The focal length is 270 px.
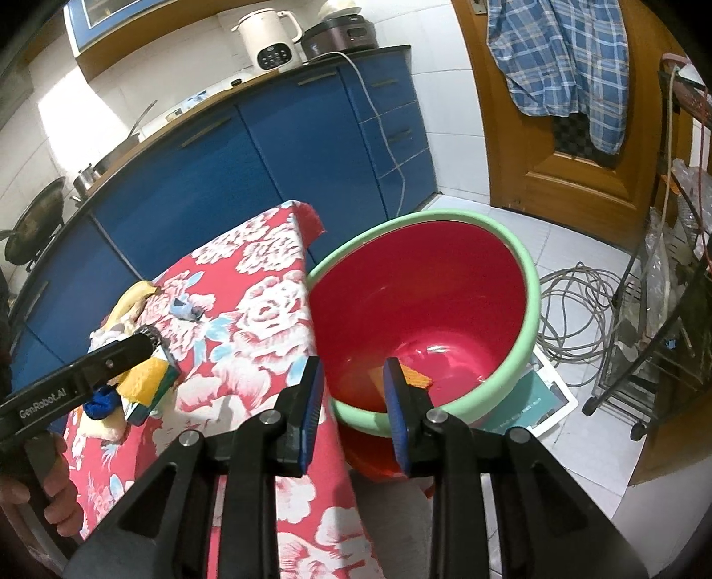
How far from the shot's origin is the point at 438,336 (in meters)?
0.446

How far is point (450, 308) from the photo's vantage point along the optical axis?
1.275 ft

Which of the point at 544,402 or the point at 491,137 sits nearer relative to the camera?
the point at 544,402

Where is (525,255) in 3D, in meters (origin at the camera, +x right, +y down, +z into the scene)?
(0.147, -0.034, 0.200)

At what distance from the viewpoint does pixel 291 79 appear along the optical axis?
1.989 feet

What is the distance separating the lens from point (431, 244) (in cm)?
32.4

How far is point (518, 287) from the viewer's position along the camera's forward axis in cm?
21.6

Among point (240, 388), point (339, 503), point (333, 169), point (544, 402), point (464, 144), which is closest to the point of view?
point (339, 503)

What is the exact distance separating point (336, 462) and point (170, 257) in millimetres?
692

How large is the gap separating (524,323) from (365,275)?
0.722 feet

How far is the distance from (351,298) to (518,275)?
0.703 feet

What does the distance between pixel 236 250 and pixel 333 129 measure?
628 millimetres

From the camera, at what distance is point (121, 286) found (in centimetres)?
52.5

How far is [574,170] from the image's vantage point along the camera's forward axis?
68.3cm

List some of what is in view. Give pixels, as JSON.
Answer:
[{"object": "orange scrap", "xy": [416, 379]}]

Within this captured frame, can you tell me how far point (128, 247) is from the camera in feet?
1.670

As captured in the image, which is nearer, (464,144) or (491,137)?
(491,137)

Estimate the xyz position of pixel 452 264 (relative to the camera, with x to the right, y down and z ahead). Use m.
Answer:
(0.123, -0.038, 0.326)
